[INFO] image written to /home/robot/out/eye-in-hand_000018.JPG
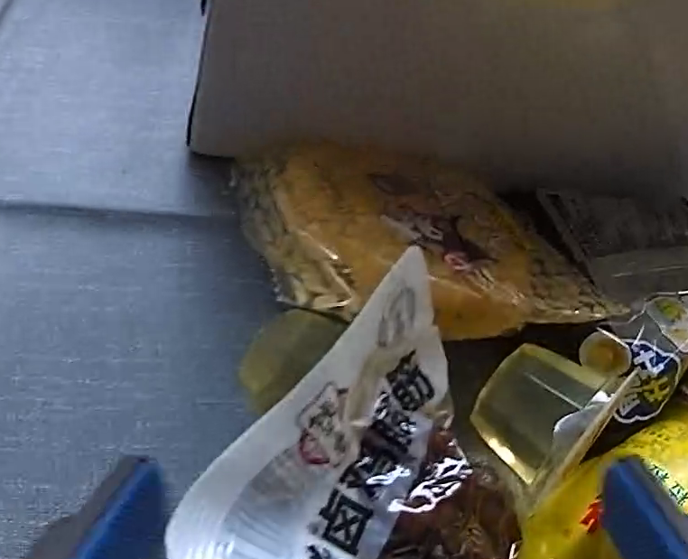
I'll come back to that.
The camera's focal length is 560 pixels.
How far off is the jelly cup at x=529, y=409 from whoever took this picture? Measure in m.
0.127 m.
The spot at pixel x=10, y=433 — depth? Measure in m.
0.112 m.
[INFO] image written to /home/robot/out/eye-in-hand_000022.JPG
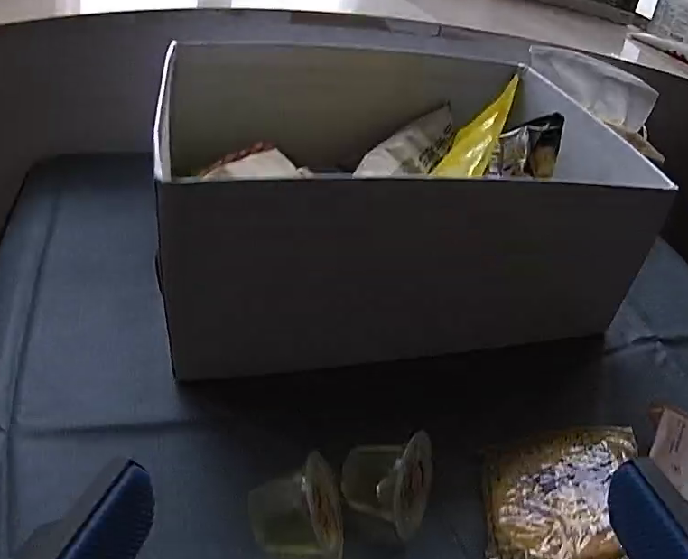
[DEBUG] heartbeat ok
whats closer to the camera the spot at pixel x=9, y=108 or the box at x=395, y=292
The box at x=395, y=292.
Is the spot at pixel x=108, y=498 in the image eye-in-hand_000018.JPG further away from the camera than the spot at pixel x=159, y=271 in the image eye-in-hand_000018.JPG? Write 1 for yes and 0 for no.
0
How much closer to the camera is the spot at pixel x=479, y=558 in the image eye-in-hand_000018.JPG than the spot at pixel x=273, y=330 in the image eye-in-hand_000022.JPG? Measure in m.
0.170 m.
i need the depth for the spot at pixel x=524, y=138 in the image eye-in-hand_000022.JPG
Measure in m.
0.337 m.
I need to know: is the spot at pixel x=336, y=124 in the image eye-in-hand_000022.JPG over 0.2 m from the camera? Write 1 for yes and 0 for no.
1
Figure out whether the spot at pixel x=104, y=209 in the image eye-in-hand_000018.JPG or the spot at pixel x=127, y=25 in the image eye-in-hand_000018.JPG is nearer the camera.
The spot at pixel x=104, y=209 in the image eye-in-hand_000018.JPG.
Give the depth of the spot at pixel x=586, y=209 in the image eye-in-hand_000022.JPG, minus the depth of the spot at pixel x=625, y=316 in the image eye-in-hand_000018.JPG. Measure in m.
0.121 m.
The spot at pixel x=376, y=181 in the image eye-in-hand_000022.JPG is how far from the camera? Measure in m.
0.232 m.
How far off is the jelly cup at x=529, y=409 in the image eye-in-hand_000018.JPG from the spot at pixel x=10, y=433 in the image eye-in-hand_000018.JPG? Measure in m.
0.126 m.
